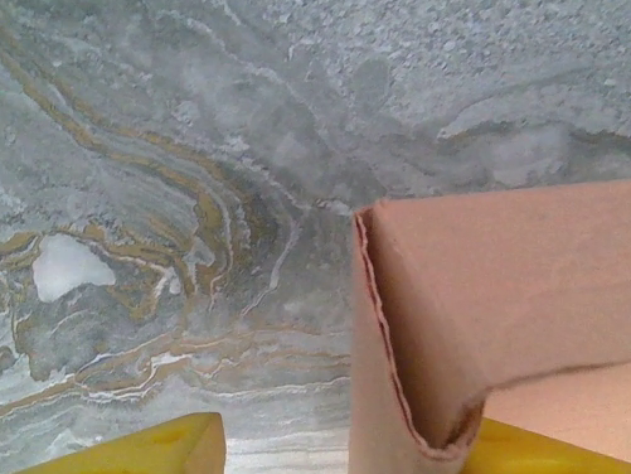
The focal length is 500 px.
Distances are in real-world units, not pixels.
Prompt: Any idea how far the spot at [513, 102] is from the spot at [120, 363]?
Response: ~13.4 cm

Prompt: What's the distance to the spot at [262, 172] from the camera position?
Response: Roughly 13.6 cm.

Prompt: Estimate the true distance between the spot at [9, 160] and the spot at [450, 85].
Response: roughly 12.0 cm

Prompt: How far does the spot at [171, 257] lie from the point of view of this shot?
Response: Roughly 13.8 cm.

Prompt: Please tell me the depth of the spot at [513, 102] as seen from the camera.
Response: Depth: 13.9 cm.

